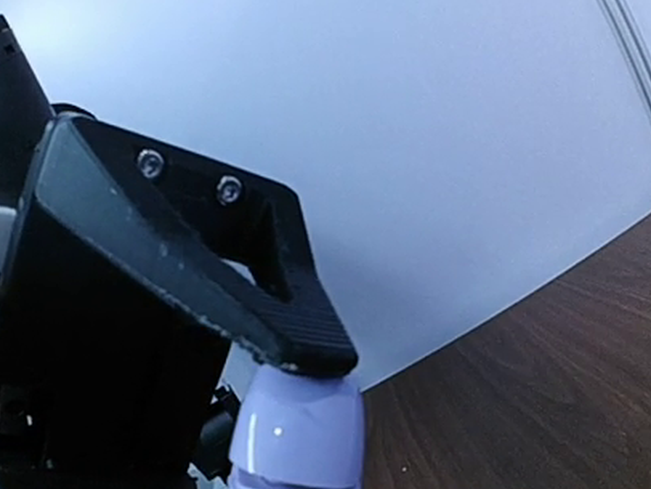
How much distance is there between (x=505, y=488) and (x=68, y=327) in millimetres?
405

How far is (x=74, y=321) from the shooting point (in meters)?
0.127

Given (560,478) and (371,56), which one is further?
(371,56)

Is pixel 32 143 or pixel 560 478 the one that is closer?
pixel 32 143

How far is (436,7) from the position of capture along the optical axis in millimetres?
703

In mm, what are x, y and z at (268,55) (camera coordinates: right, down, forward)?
(-73, -250, 687)

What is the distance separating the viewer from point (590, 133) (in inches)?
29.82

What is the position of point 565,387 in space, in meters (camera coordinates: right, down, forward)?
(0.241, 0.141, 0.496)

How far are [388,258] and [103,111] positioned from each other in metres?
0.436

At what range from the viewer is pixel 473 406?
1.812 feet

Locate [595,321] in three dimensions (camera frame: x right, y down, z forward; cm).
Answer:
(31.0, 8.7, 56.8)

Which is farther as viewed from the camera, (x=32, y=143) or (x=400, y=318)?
(x=400, y=318)

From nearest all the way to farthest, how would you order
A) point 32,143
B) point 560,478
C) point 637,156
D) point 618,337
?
point 32,143
point 560,478
point 618,337
point 637,156

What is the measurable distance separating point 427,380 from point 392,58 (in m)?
0.424

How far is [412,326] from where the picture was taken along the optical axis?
76.2cm

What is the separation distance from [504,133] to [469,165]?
7.3 centimetres

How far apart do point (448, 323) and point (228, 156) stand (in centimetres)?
38.6

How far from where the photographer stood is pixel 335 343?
0.257 ft

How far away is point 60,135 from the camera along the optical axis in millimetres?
105

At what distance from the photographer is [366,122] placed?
71.5 cm

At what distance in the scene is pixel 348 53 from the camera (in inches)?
27.51

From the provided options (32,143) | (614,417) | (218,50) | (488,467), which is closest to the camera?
(32,143)

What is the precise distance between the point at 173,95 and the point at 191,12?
11.7cm
